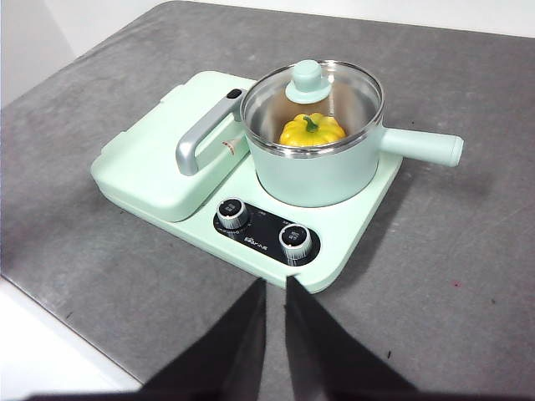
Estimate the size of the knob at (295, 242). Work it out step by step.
True size ≈ 3.7 cm
Edge pixels: (292, 224), (299, 259)
Apparent size = √((299 - 292)² + (259 - 224)²) = 36 px
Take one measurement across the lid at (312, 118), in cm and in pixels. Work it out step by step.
True size ≈ 10.3 cm
Edge pixels: (312, 60), (312, 157)
Apparent size = 157 - 60 = 97 px
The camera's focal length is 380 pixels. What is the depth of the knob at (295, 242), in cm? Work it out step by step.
Depth = focal length · true size / apparent size = 380 · 3.7 / 36 = 39.1 cm
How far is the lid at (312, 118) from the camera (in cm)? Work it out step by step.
Depth = focal length · true size / apparent size = 380 · 10.3 / 97 = 40.4 cm
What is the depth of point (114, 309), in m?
0.453
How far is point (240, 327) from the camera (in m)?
0.088
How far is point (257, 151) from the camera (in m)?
0.407
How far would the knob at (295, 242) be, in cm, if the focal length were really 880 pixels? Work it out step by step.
Depth = focal length · true size / apparent size = 880 · 3.7 / 36 = 90.4 cm
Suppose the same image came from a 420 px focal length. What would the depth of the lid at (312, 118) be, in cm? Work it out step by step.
Depth = focal length · true size / apparent size = 420 · 10.3 / 97 = 44.6 cm
